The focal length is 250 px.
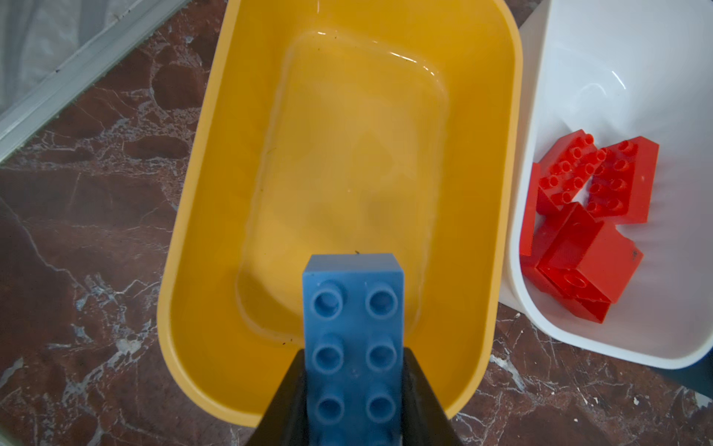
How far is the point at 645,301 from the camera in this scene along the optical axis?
19.0cm

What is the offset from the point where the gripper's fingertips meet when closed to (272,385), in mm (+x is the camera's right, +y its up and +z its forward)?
(-43, -29, 37)

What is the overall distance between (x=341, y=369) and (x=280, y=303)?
0.112 meters

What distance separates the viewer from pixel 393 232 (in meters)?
0.192

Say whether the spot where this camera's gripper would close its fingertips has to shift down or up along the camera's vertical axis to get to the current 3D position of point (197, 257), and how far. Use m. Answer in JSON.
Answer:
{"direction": "up", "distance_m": 0.034}

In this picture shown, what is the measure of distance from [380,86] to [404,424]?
0.656ft

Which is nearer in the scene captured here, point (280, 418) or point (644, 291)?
point (280, 418)

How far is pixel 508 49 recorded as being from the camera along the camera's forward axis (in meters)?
0.150

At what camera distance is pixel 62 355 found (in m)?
0.157

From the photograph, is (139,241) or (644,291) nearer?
(139,241)

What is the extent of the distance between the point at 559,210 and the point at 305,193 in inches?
8.00

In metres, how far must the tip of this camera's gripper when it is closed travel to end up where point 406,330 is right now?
0.101

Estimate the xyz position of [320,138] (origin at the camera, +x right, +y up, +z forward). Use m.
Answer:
(-0.026, 0.059, 0.189)

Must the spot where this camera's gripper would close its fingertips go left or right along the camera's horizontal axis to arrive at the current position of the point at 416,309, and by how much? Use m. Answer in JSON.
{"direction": "right", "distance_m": 0.047}

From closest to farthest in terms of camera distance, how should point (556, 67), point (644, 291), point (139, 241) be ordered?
1. point (139, 241)
2. point (644, 291)
3. point (556, 67)

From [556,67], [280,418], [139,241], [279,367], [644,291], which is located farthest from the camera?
[556,67]

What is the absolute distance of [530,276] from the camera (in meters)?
0.197

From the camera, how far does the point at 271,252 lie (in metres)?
0.178

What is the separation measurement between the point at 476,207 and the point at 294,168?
0.127 m

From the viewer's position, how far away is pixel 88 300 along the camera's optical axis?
16.1 centimetres

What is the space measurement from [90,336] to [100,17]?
24.0 centimetres

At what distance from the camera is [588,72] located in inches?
9.09

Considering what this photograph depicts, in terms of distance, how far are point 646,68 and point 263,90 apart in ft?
1.054

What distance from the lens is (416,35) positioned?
0.183m

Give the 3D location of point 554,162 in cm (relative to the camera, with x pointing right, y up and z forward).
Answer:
(16.1, 4.5, 20.1)

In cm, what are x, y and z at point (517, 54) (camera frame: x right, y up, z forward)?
(9.6, 9.3, 14.7)
